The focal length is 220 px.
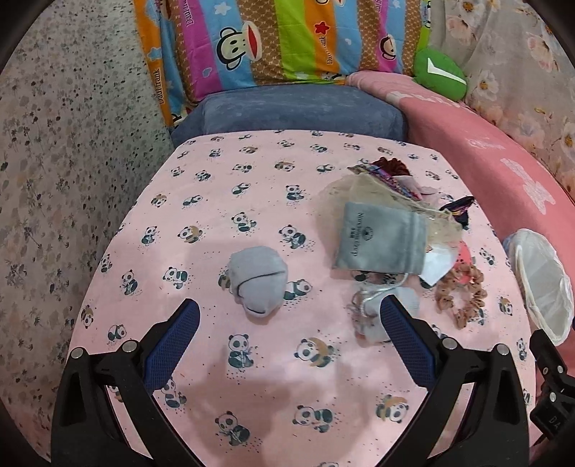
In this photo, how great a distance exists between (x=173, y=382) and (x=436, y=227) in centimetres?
33.2

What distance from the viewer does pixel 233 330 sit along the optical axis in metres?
0.204

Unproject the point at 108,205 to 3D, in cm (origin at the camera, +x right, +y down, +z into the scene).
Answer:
(-41.0, -6.4, 38.0)

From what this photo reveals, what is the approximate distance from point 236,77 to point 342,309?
924 mm

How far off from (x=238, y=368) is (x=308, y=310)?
0.092 meters

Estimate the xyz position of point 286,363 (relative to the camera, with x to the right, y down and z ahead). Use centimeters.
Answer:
(-0.1, 12.2, 18.2)

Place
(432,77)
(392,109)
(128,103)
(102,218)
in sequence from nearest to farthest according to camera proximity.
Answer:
(102,218)
(128,103)
(392,109)
(432,77)

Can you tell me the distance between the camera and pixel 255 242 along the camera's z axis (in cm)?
27.4

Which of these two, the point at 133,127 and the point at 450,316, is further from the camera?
the point at 133,127

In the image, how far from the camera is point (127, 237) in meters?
0.283

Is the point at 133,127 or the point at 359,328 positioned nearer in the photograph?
the point at 359,328

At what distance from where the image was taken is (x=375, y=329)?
171 millimetres

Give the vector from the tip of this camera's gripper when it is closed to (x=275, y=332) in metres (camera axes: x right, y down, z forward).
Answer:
(-0.013, 0.063, 0.072)

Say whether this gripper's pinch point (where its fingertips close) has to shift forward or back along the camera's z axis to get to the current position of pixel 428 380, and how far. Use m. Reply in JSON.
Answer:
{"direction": "back", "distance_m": 0.076}

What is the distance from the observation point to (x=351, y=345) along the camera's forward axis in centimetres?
19.1

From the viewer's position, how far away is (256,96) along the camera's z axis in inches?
27.64

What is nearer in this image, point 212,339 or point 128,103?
point 212,339

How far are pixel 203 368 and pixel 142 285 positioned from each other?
135mm

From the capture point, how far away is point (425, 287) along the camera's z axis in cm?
22.5

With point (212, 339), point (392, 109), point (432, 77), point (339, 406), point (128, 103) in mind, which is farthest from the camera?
point (432, 77)

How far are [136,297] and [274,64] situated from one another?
95.2 centimetres

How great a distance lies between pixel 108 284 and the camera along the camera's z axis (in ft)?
0.745

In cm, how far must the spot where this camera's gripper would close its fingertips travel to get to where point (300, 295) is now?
10.4

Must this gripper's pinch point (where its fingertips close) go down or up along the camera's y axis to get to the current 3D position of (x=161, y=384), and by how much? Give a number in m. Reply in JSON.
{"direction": "down", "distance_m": 0.026}

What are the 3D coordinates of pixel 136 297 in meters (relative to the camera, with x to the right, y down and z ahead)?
(-0.189, 0.080, 0.220)

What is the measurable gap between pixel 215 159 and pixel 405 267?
38.6cm

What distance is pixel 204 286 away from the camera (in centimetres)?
23.4
